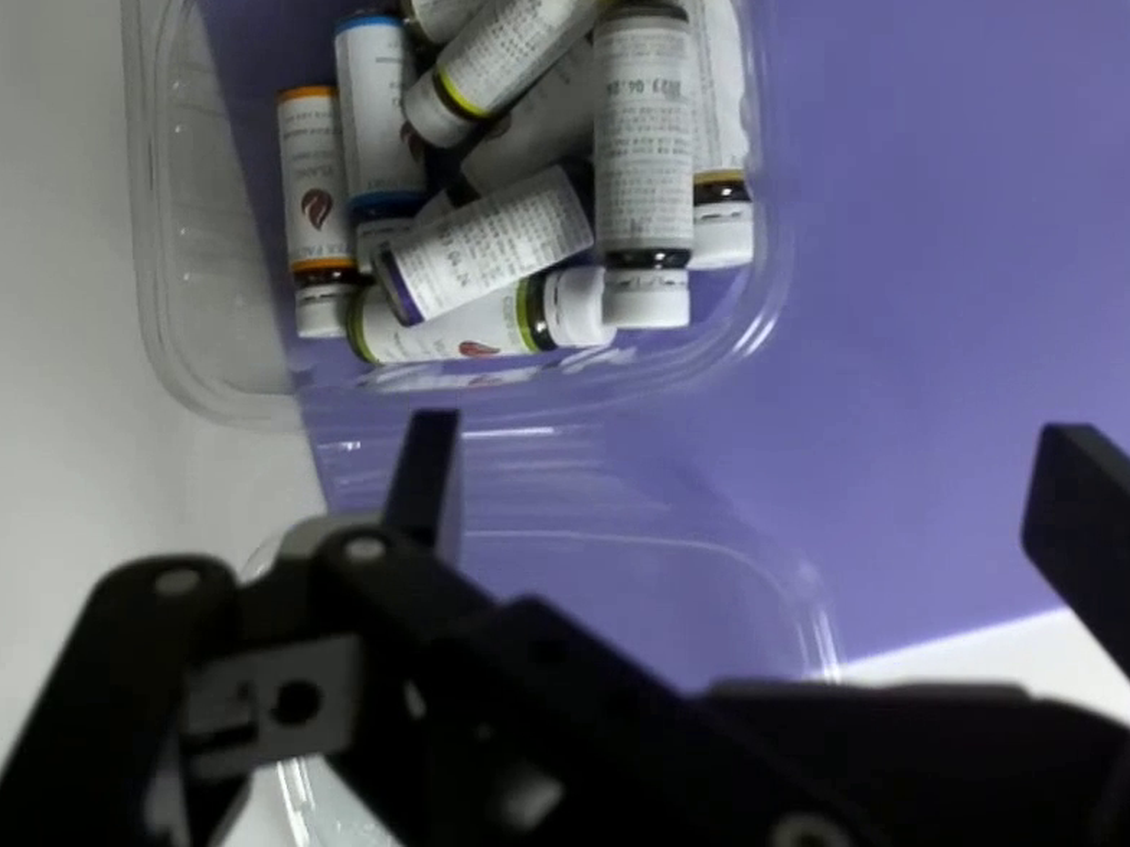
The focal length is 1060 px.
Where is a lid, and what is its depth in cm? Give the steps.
Position in the image: (646, 294)
Edges: (604, 300), (689, 300)
Size in pixels = 689 - 604 = 85 px
True size: about 2.1 cm
Distance = focal length * true size / size in pixels = 1060 * 2.1 / 85 = 26.2 cm
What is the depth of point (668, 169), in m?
0.256
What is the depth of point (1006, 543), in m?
0.258
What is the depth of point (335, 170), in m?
0.323
